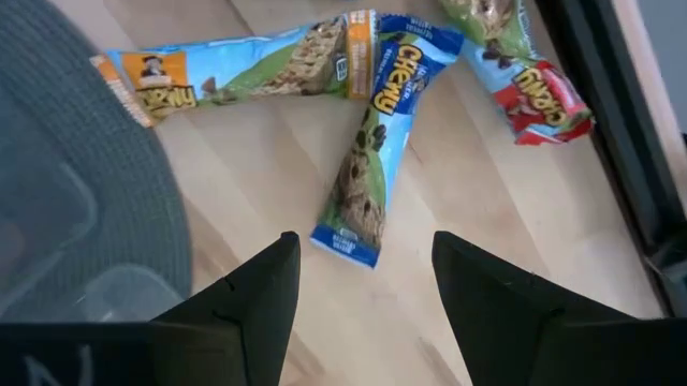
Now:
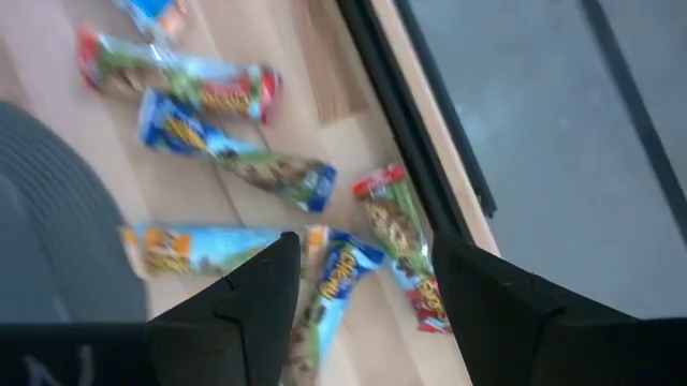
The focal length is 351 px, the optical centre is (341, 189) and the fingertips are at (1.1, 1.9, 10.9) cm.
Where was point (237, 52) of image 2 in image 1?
out of view
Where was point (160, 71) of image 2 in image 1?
out of view
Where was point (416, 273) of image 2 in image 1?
[514, 60]
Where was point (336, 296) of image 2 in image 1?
[398, 109]
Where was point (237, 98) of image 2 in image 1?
out of view
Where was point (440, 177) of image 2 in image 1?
out of view
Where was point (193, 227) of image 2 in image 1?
[187, 45]
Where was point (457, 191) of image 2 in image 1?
out of view
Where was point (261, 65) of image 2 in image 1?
out of view
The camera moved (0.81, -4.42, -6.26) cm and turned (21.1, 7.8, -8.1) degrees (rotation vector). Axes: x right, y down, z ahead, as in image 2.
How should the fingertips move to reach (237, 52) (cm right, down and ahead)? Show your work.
In image 1: out of view, so can't triangulate
Estimated depth ≈ 25.7 cm
Right of the camera ≈ -7.7 cm
Down from the camera ≈ -10.2 cm
From the fingertips = (right, down, depth) - fingertips = (-7.7, -10.2, 25.7) - (1.1, 1.9, 10.9) = (-8.8, -12.1, 14.8) cm
Between the fingers? no
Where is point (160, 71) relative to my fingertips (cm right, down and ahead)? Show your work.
In image 1: out of view, so can't triangulate
Estimated depth ≈ 23.3 cm
Right of the camera = (x - centre x) × depth / focal length = (160 - 341) × 23.3 / 351 = -12.0 cm
Down from the camera = (y - centre y) × depth / focal length = (71 - 189) × 23.3 / 351 = -7.8 cm
From the fingertips = (right, down, depth) - fingertips = (-12.0, -7.8, 23.3) - (1.1, 1.9, 10.9) = (-13.1, -9.7, 12.4) cm
Between the fingers? no
